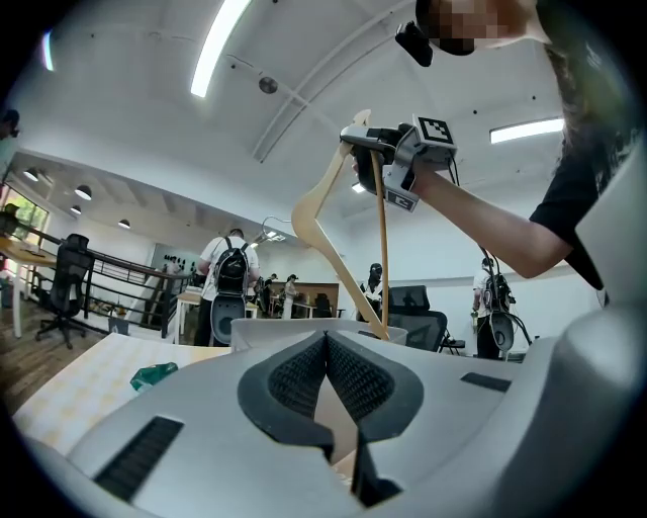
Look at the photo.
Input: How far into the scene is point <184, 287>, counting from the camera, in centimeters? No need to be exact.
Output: Point <184, 287> has a depth from the camera of 307cm.
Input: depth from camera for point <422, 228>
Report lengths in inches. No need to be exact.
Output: Along the camera's viewing axis, point <422, 228> is 127in out.
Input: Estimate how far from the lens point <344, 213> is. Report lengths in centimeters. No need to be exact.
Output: Measured from the camera, point <344, 213> is 451cm away.
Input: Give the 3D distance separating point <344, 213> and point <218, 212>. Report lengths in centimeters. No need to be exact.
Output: Straight-line distance, point <344, 213> to point <218, 212>: 330cm.
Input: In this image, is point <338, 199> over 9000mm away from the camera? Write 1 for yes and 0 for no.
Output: 0
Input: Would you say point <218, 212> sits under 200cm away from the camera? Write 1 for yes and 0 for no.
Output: 0
